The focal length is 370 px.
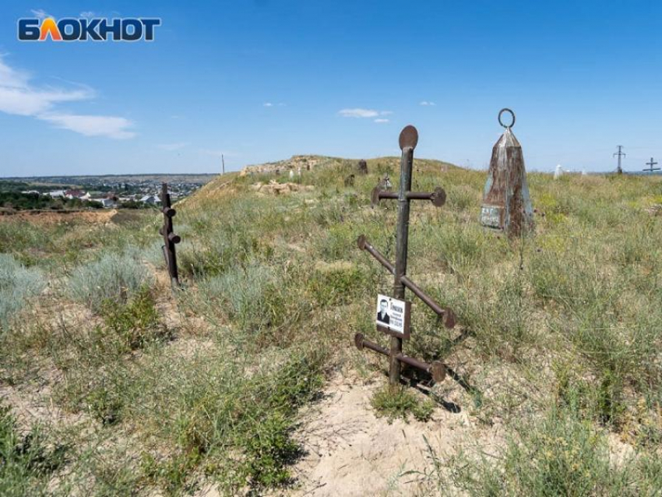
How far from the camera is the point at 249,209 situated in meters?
8.15

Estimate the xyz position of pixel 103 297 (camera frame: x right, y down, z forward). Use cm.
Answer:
(-237, 51, 387)

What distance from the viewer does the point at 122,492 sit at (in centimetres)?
175

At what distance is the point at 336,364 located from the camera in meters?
2.81

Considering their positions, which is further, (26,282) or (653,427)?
(26,282)

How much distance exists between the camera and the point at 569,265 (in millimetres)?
3453

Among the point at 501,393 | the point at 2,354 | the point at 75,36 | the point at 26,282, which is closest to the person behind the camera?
the point at 501,393

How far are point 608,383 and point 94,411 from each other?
122 inches

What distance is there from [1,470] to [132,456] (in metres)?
0.55

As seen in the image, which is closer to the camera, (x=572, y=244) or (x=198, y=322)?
(x=198, y=322)

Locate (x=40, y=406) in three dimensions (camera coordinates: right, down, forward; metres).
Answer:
(-1.91, 1.03, 2.44)

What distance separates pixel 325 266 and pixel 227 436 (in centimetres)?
241

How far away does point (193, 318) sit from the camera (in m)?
3.61

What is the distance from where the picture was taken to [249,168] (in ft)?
67.9

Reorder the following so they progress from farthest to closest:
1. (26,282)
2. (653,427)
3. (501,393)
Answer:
(26,282) → (501,393) → (653,427)

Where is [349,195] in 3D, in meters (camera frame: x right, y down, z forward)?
(0.43, -1.25, 8.80)

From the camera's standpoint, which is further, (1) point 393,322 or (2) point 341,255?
(2) point 341,255

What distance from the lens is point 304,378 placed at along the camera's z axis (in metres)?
2.49

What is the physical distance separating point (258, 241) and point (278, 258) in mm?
1157

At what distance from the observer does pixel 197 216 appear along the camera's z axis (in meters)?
8.29

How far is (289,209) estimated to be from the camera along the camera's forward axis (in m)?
8.18

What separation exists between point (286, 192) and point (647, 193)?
1044cm

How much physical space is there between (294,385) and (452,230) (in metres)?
3.25
